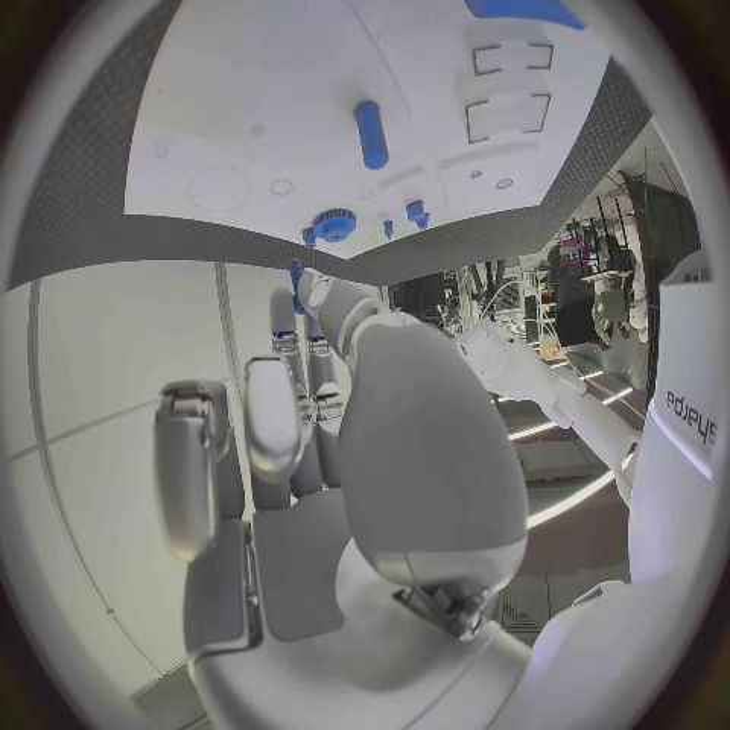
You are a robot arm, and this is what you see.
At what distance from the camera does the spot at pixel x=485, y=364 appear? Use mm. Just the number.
348
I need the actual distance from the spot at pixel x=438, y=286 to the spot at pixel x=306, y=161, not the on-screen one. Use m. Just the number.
2.340
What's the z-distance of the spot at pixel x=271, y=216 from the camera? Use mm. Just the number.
212
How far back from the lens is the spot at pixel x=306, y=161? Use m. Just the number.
0.141
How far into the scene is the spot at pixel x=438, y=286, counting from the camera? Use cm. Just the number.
218.6
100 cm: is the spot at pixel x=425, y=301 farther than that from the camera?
Yes.
